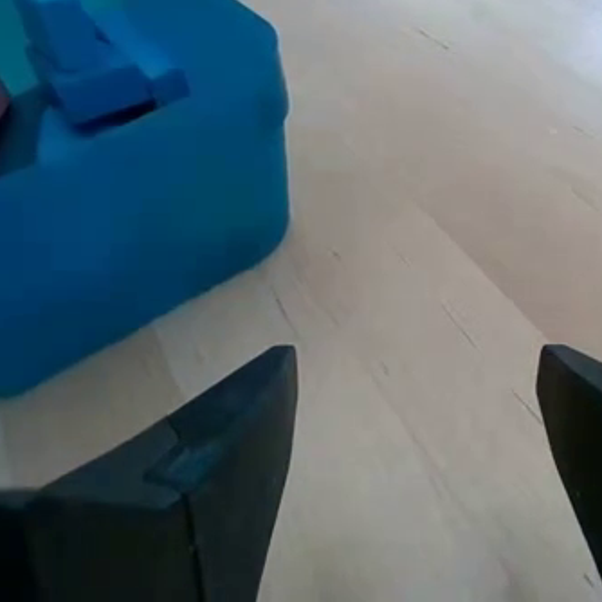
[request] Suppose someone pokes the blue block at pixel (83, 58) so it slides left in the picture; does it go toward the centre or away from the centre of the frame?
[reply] away from the centre
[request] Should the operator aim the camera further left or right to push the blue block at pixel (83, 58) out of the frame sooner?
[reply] right
